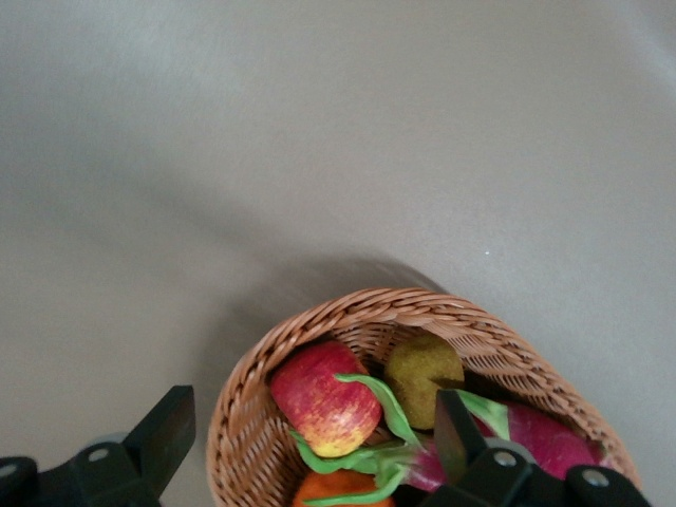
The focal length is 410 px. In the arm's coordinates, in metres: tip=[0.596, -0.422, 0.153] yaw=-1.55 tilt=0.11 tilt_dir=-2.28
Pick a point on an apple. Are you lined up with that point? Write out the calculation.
Apple: at (325, 397)
Going straight down, the gripper lands at: (312, 335)
Gap right in the picture ≈ 0.006 m
Gap up in the picture ≈ -0.033 m
Picture right, in the arm's axes = (cos(yaw), sin(yaw)) = (cos(-1.55), sin(-1.55)) = (0.021, -1.000)
Picture up, in the arm's axes = (-sin(yaw), cos(yaw)) = (1.000, 0.021)
Move = gap right * picture right + gap up * picture up = 0.006 * (0.021, -1.000) + (-0.033) * (1.000, 0.021) = (-0.033, -0.007) m
Goal = tip + move = (0.596, -0.422) + (-0.033, -0.007) = (0.563, -0.429) m
Length of the move = sqrt((-0.033)^2 + (-0.007)^2) = 0.034 m
Lined up (within 0.02 m)? 0.034 >= 0.02, so no
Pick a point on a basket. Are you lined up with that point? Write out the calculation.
Basket: at (248, 381)
Going straight down, the gripper lands at: (312, 335)
Gap right in the picture ≈ -0.041 m
Gap up in the picture ≈ -0.028 m
Picture right, in the arm's axes = (cos(yaw), sin(yaw)) = (cos(-1.55), sin(-1.55)) = (0.021, -1.000)
Picture up, in the arm's axes = (-sin(yaw), cos(yaw)) = (1.000, 0.021)
Move = gap right * picture right + gap up * picture up = -0.041 * (0.021, -1.000) + (-0.028) * (1.000, 0.021) = (-0.029, 0.040) m
Goal = tip + move = (0.596, -0.422) + (-0.029, 0.040) = (0.567, -0.382) m
Length of the move = sqrt((-0.029)^2 + 0.040^2) = 0.049 m
Lined up (within 0.02 m)? 0.049 >= 0.02, so no
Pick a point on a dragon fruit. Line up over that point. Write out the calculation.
Dragon fruit: at (545, 437)
Going straight down, the gripper lands at: (312, 335)
Gap right in the picture ≈ 0.147 m
Gap up in the picture ≈ -0.070 m
Picture right, in the arm's axes = (cos(yaw), sin(yaw)) = (cos(-1.55), sin(-1.55)) = (0.021, -1.000)
Picture up, in the arm's axes = (-sin(yaw), cos(yaw)) = (1.000, 0.021)
Move = gap right * picture right + gap up * picture up = 0.147 * (0.021, -1.000) + (-0.070) * (1.000, 0.021) = (-0.067, -0.148) m
Goal = tip + move = (0.596, -0.422) + (-0.067, -0.148) = (0.529, -0.570) m
Length of the move = sqrt((-0.067)^2 + (-0.148)^2) = 0.162 m
Lined up to begin with (within 0.02 m)? 0.162 >= 0.02, so no
